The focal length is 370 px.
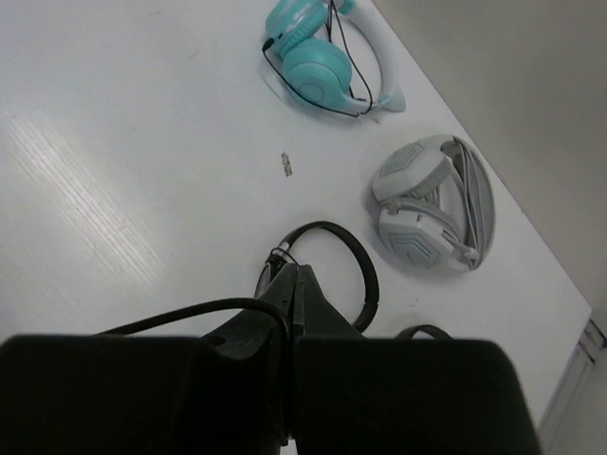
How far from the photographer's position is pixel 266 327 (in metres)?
0.083

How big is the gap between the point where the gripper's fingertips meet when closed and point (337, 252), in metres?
0.335

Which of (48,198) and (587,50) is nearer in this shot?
(48,198)

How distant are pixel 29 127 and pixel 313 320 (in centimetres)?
41.4

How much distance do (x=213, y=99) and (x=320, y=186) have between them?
0.559 ft

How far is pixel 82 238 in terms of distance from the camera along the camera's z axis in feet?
1.205

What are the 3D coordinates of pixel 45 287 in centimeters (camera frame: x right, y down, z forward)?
(-25.2, 5.9, 34.7)

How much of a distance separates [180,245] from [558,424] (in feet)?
2.101

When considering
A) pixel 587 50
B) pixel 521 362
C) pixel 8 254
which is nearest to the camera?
pixel 8 254

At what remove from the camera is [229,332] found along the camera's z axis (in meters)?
0.081

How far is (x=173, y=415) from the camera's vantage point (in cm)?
3.0

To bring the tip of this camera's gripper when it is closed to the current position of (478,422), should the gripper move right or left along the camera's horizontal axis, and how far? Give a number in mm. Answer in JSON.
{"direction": "right", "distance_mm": 19}

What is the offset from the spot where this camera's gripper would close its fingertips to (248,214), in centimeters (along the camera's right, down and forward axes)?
(-7.0, -3.1, 29.4)

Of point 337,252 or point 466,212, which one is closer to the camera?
point 337,252

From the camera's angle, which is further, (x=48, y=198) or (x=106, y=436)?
(x=48, y=198)

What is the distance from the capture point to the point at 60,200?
366 millimetres

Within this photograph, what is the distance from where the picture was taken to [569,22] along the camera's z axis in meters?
0.444

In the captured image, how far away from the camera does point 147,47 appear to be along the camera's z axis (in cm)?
43.0

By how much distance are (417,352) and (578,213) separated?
2.267ft

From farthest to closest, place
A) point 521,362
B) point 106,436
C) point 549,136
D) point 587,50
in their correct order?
point 521,362
point 549,136
point 587,50
point 106,436

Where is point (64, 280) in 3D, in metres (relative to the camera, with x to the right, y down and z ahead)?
(-0.238, 0.053, 0.355)

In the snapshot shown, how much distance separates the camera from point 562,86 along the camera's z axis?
49.0 cm

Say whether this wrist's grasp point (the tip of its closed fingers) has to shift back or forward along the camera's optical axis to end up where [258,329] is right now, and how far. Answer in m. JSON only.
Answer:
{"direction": "back", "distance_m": 0.067}

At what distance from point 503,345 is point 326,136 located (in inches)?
16.46

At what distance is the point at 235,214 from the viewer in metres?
0.436

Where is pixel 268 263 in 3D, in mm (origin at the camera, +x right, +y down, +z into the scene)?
(-46, 42, 403)

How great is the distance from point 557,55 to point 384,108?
0.747 ft
